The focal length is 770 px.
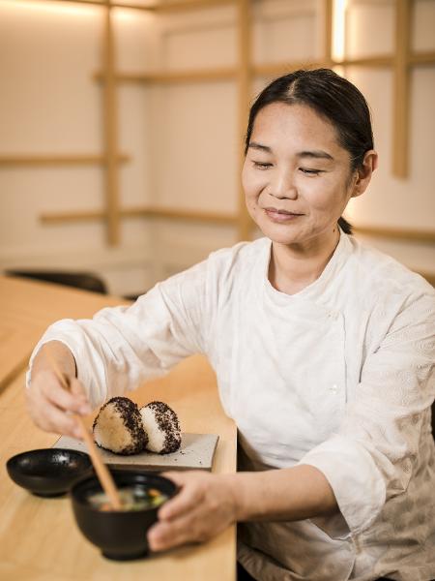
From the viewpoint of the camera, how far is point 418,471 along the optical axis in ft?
5.46

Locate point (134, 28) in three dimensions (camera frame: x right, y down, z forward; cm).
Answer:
(-60, -191, 561)

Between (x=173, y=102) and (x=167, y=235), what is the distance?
99 cm

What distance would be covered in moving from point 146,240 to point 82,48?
1.47m

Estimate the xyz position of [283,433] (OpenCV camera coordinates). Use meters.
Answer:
(0.14, 0.31, 1.66)

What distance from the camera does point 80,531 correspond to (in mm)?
1087

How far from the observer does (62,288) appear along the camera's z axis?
326 centimetres

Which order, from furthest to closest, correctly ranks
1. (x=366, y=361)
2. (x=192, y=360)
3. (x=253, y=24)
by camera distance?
(x=253, y=24) → (x=192, y=360) → (x=366, y=361)

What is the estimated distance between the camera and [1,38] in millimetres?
4977

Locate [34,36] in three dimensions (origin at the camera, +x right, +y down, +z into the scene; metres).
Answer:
(-1.22, -1.69, 5.12)

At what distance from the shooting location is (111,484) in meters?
1.09

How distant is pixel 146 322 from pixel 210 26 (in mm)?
3933

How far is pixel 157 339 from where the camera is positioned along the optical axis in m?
1.82

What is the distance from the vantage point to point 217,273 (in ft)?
5.97

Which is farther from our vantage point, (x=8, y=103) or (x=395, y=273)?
(x=8, y=103)

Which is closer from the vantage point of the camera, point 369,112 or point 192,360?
point 369,112

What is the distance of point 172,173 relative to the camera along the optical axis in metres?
5.76

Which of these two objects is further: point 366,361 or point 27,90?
point 27,90

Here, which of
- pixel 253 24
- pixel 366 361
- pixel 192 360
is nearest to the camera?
pixel 366 361

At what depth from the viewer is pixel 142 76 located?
5.62 meters

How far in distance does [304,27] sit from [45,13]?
1764 millimetres

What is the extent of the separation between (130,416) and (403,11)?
3261 mm

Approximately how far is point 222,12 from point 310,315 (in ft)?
13.2
